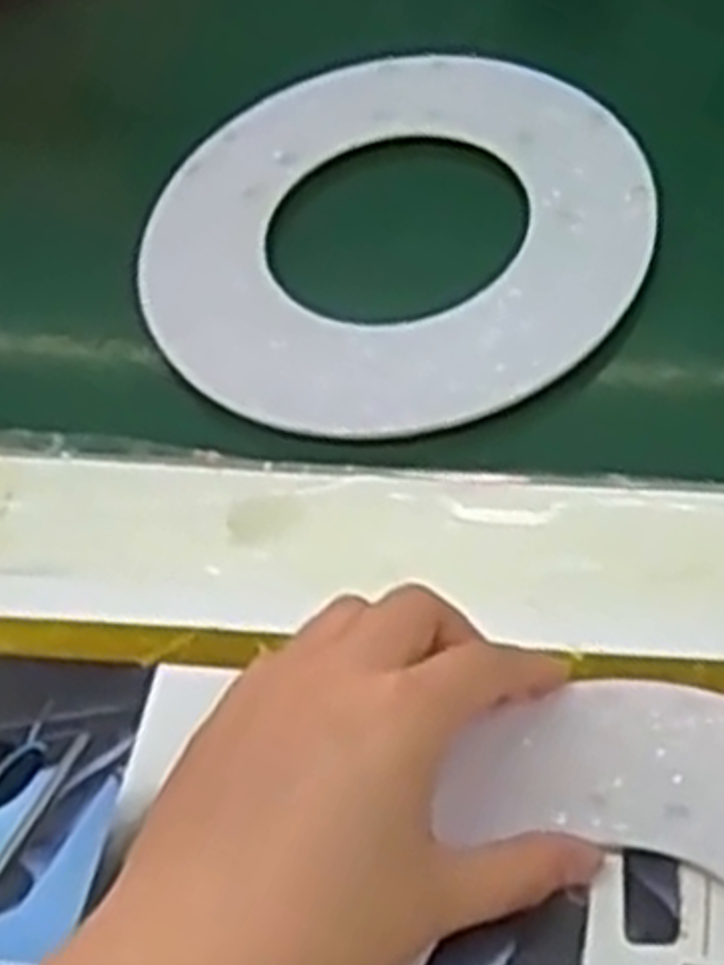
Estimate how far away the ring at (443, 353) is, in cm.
57.3
